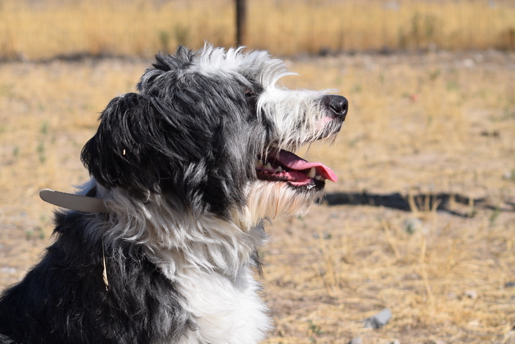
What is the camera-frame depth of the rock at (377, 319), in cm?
331.1
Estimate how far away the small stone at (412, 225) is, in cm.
455.5
